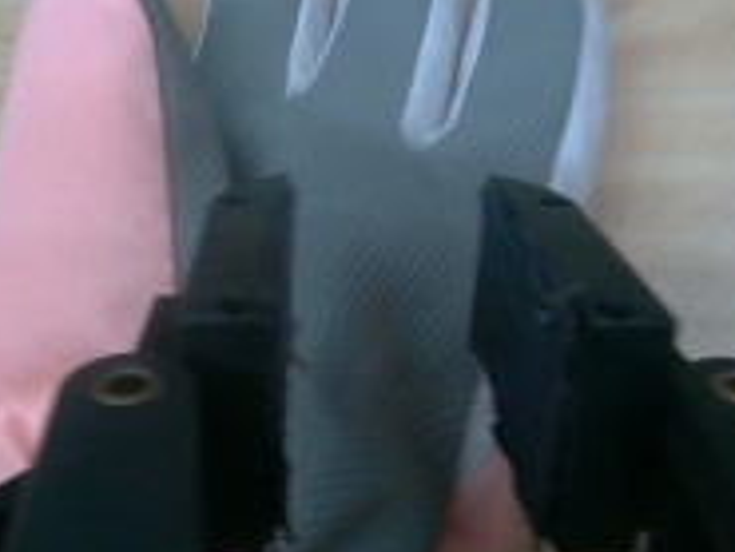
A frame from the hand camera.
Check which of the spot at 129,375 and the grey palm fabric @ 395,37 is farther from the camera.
The grey palm fabric @ 395,37, by depth.

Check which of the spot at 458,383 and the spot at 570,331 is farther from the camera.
The spot at 458,383, by depth.

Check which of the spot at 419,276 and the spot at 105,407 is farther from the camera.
The spot at 419,276, by depth.

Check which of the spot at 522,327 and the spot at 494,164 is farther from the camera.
The spot at 494,164, by depth.

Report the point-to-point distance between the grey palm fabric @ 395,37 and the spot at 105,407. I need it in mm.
Around 118 mm.

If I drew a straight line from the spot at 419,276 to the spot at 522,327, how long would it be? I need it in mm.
Roughly 47 mm in a straight line.

